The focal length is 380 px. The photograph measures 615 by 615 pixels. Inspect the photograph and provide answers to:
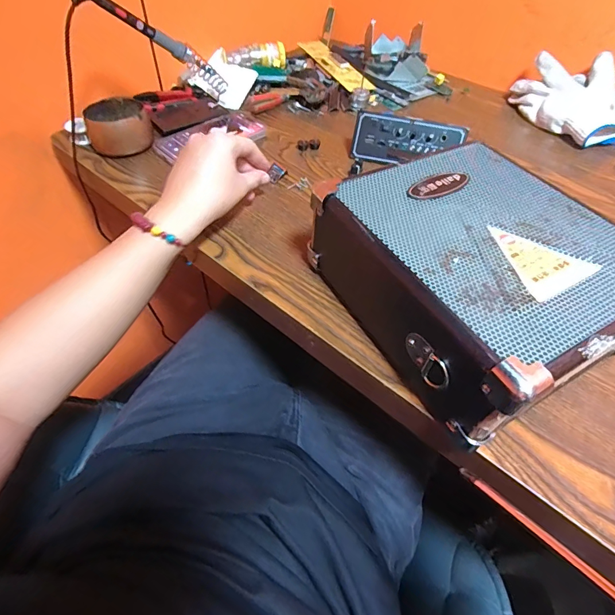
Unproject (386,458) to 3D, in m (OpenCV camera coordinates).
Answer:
(0.091, 0.175, 0.449)

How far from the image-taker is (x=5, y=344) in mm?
314

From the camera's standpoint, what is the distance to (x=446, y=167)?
0.372m

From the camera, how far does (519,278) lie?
28.3 cm

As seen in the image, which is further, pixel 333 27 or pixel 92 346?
pixel 333 27

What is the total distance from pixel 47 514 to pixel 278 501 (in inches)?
9.91

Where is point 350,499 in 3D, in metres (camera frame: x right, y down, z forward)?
(0.046, 0.205, 0.412)

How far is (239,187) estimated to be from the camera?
1.331 ft

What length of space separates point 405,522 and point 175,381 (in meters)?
0.324

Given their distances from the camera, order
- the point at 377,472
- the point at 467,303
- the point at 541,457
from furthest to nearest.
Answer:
1. the point at 377,472
2. the point at 541,457
3. the point at 467,303

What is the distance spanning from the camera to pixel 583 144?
0.590 meters

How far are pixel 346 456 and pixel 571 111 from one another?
2.062 feet

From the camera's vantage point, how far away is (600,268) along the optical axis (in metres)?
0.293

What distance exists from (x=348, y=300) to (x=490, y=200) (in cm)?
15.6

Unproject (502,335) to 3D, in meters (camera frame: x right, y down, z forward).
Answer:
(0.126, 0.018, 0.250)

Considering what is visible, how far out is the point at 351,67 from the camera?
70.9 cm

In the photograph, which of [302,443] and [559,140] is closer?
[302,443]

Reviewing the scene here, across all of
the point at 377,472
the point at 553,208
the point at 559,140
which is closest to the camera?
the point at 553,208

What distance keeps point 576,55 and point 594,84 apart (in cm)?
6.7

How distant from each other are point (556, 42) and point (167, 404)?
832 mm

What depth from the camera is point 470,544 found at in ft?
1.511

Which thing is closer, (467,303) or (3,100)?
(467,303)

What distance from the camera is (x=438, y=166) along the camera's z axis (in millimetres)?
372
